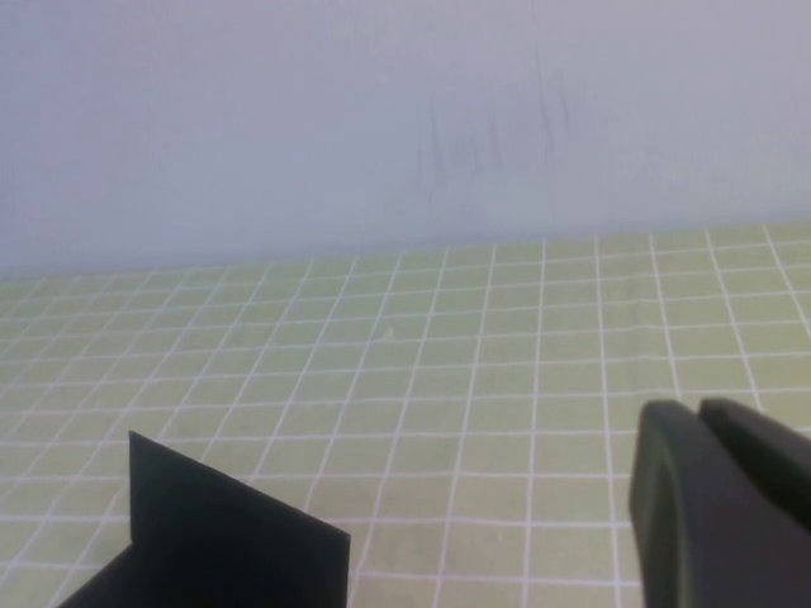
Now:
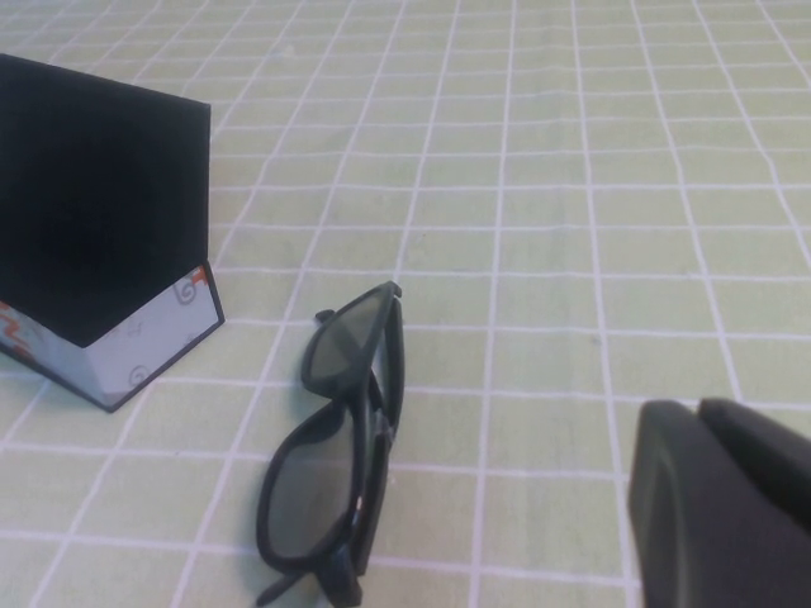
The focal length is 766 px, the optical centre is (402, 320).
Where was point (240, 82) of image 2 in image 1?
[347, 376]
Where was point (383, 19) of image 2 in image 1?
[473, 291]
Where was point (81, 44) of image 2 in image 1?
[200, 327]
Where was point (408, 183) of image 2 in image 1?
[519, 514]
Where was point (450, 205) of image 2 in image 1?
[565, 548]
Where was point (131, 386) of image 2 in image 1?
out of view
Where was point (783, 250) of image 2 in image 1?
out of view
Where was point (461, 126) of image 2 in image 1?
[564, 435]
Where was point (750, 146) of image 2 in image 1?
out of view
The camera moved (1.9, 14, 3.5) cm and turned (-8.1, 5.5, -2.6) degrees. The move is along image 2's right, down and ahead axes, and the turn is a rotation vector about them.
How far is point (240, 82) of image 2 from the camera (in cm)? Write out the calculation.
Same point in image 1: (347, 376)
Lens distortion: small
Corrected for the turn = (347, 376) rotated by (8.1, -5.5, 2.6) degrees = (272, 263)
Disparity in y = 263 - 82 = 181 px
Pixels from centre = 263 - 320 = -57 px
Depth = (focal length × move down - pixels from centre × move ahead) / disparity = (766 × 14 - (-57) × 3.5) / 181 = (10724 - (-199.5)) / 181 = 10923.5 / 181 = 60.4 cm
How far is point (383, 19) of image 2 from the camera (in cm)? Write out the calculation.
Same point in image 1: (473, 291)
Lens distortion: small
Corrected for the turn = (473, 291) rotated by (8.1, -5.5, 2.6) degrees = (403, 183)
Disparity in y = 183 - 19 = 164 px
Pixels from centre = 183 - 320 = -137 px
Depth = (focal length × move down - pixels from centre × move ahead) / disparity = (766 × 14 - (-137) × 3.5) / 164 = (10724 - (-479.5)) / 164 = 11203.5 / 164 = 68.3 cm
